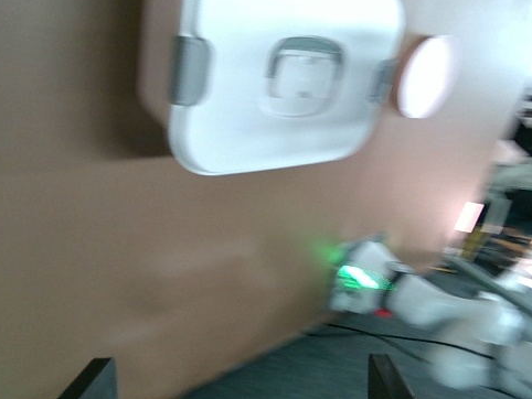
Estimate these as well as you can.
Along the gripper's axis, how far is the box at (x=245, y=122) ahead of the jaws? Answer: 0.336 m.
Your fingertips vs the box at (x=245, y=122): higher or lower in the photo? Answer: Lower.
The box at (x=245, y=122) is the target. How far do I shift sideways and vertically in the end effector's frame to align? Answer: Left: 0.020 m, up: 0.126 m.
